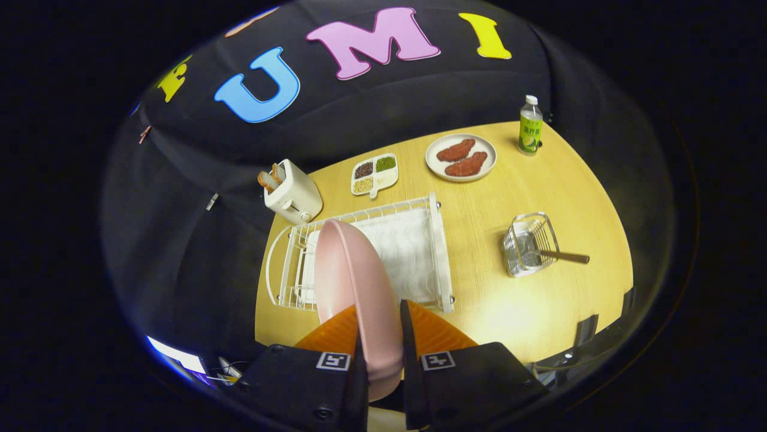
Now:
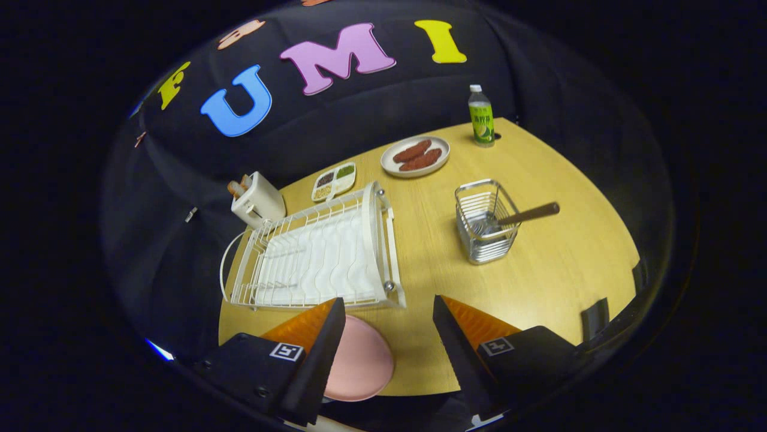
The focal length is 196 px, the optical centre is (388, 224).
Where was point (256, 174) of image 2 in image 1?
[287, 163]
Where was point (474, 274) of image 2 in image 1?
[510, 286]
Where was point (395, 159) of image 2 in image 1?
[439, 157]
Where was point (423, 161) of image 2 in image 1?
[469, 165]
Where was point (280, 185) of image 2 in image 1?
[311, 169]
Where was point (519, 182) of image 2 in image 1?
[555, 200]
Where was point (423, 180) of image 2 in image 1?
[469, 187]
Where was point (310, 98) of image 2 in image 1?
[345, 83]
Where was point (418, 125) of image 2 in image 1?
[458, 115]
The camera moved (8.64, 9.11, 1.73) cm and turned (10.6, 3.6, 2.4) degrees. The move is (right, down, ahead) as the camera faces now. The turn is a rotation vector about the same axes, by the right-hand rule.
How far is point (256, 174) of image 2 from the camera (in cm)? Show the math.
Same point in image 1: (287, 163)
Lens distortion: too large to triangulate
Depth by eye ≈ 54.4 cm
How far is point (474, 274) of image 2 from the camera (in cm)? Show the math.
Same point in image 1: (510, 286)
Lens distortion: too large to triangulate
Depth by eye ≈ 26.6 cm
